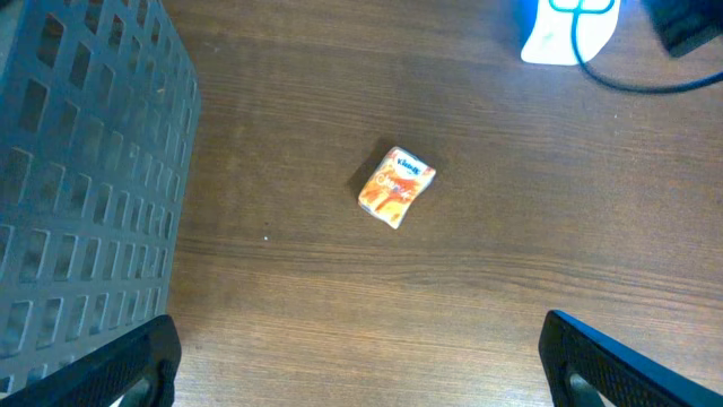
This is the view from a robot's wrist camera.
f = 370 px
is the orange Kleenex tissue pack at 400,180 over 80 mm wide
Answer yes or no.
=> No
